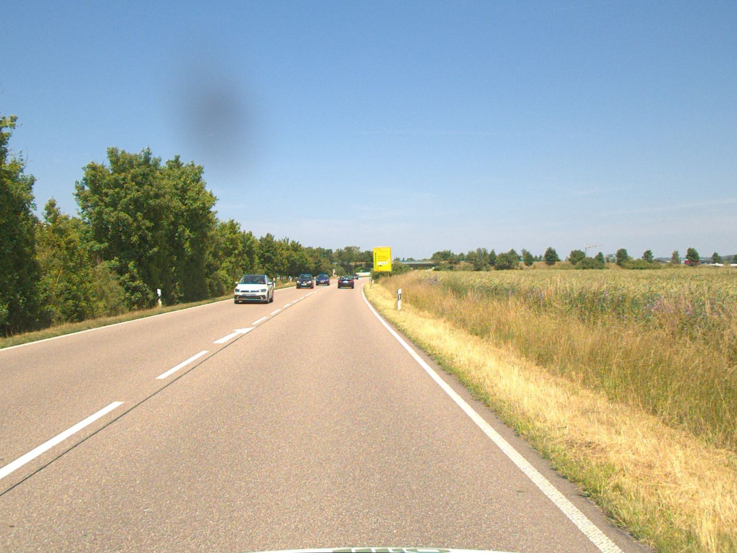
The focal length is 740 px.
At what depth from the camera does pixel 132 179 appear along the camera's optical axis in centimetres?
3208

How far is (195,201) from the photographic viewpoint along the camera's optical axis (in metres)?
38.1

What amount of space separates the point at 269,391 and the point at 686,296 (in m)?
8.20

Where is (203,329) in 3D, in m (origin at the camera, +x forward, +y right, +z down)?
(20.25, -4.50, 1.38)

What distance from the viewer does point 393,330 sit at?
2058 centimetres

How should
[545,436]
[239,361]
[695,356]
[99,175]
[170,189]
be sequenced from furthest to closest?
[170,189]
[99,175]
[239,361]
[695,356]
[545,436]

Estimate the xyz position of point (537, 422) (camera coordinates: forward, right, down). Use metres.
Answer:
(7.52, 1.69, 1.40)

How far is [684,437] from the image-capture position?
26.2 ft

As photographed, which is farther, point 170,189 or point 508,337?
point 170,189

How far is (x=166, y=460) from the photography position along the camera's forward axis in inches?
242

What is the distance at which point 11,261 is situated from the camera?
19.8 metres

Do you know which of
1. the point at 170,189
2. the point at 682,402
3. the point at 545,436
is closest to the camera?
the point at 545,436

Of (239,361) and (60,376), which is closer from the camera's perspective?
(60,376)

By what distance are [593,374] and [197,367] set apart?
20.9 ft

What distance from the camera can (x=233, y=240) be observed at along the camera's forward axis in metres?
59.9

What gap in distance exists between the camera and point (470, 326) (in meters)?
22.6

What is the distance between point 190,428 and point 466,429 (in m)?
2.76

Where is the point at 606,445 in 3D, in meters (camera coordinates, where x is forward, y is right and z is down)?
(6.65, 2.11, 1.43)

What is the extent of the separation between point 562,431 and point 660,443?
932 millimetres

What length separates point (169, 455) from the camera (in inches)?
249

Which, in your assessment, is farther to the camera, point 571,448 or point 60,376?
point 60,376

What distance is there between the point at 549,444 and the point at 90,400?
5.42 metres

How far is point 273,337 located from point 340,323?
5399 millimetres
